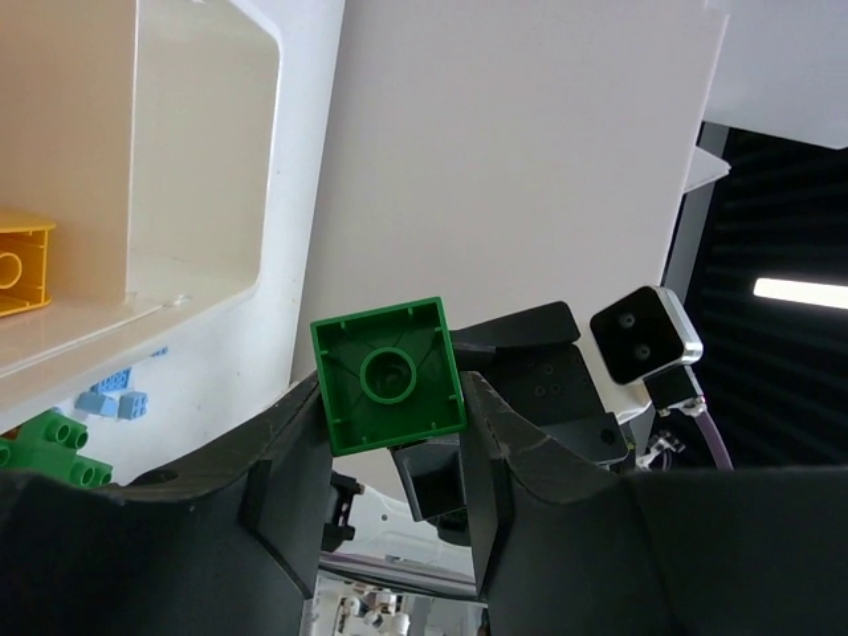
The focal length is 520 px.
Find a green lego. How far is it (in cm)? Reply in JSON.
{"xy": [387, 367], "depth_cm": 13.2}
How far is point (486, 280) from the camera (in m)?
0.81
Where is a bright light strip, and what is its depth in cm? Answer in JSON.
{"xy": [782, 290], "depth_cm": 287.6}
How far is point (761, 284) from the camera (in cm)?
306.8
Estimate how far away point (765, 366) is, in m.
3.11
